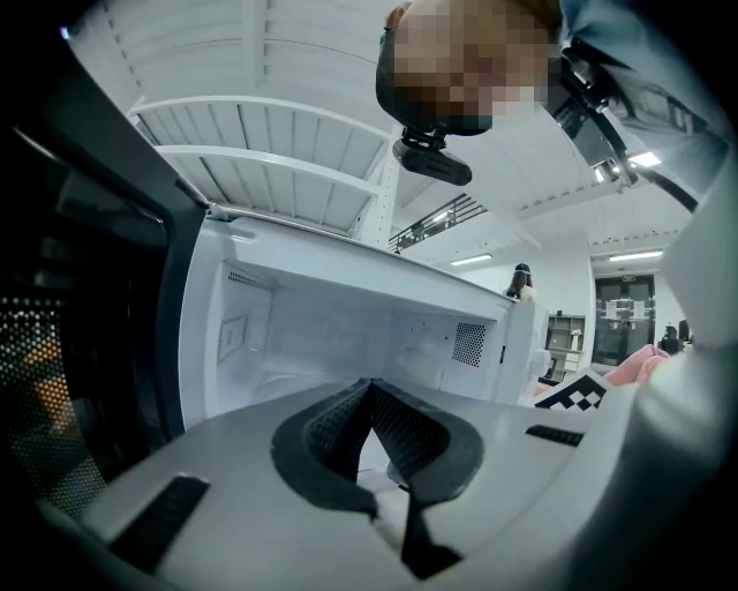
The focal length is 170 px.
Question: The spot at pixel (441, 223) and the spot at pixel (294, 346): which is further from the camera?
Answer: the spot at pixel (441, 223)

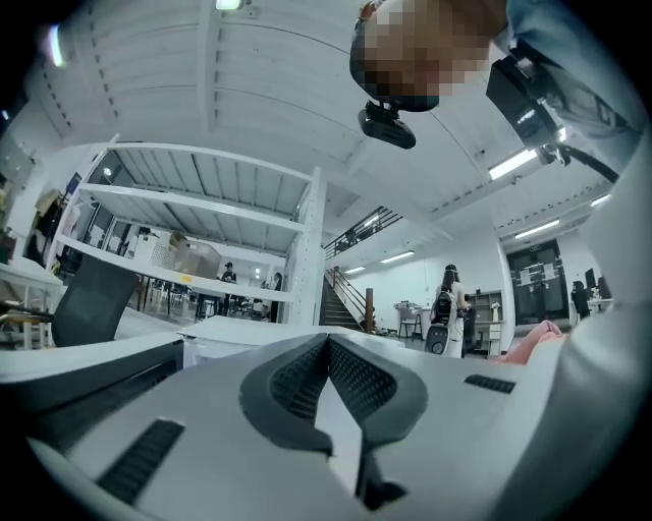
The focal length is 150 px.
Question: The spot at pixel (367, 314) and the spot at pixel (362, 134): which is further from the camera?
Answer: the spot at pixel (367, 314)

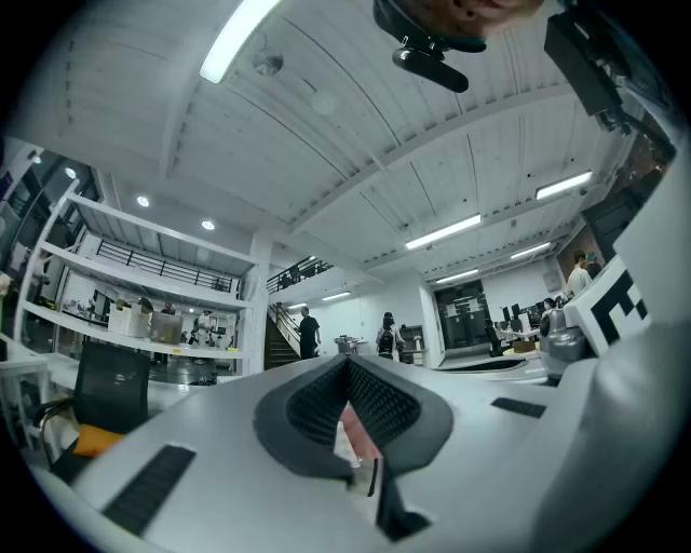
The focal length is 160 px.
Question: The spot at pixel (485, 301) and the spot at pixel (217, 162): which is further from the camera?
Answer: the spot at pixel (485, 301)

